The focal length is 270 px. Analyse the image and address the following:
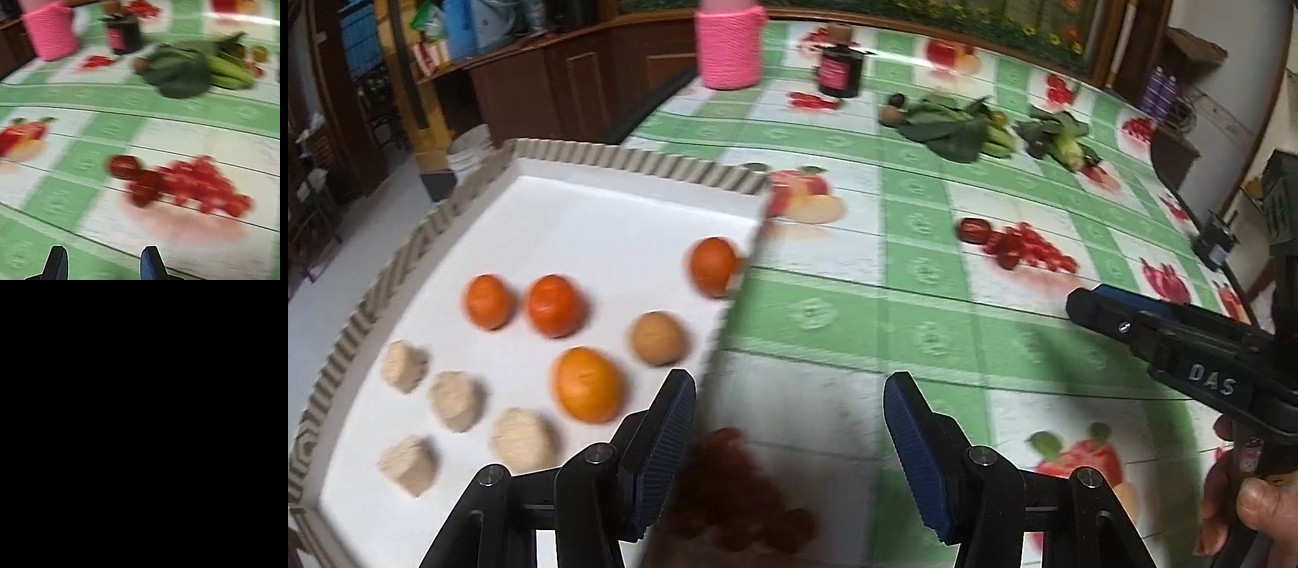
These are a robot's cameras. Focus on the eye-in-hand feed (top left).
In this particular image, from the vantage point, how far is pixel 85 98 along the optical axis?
0.334 meters

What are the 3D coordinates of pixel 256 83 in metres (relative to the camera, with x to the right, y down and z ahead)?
(0.143, -0.072, 0.309)

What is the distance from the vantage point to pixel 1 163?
0.861ft

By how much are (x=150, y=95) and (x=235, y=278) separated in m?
0.221

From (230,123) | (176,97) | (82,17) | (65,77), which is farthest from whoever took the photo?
(82,17)

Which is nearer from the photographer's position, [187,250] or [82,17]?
[187,250]

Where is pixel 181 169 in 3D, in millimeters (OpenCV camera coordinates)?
(33, 23, 216)

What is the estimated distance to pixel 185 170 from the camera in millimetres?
215

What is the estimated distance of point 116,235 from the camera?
0.177 m

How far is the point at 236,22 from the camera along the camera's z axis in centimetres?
44.7

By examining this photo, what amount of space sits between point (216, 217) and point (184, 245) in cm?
3.1

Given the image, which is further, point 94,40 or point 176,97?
point 94,40

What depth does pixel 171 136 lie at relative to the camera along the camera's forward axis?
25.0 centimetres

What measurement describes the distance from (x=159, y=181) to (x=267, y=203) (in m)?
0.084

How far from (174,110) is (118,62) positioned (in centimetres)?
16.7

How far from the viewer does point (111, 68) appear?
1.290 ft

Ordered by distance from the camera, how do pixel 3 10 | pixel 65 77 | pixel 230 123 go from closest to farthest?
pixel 230 123, pixel 65 77, pixel 3 10

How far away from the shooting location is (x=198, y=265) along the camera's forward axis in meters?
0.152

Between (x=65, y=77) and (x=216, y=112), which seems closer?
(x=216, y=112)

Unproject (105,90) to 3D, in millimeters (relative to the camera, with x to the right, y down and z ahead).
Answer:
(-42, -64, 341)

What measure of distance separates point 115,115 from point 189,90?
87 millimetres

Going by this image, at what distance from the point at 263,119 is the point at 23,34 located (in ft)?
4.702

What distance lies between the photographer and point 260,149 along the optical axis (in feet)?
0.730
